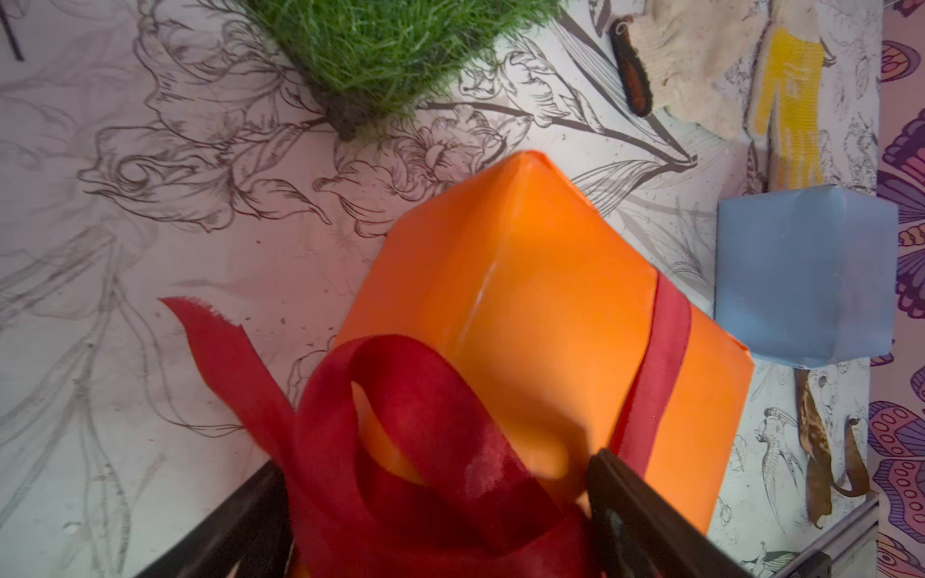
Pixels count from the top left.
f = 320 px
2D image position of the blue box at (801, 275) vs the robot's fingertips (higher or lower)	higher
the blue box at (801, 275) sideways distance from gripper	right by 29 centimeters
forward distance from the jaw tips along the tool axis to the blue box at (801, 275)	17 centimeters
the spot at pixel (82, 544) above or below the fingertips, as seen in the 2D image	below
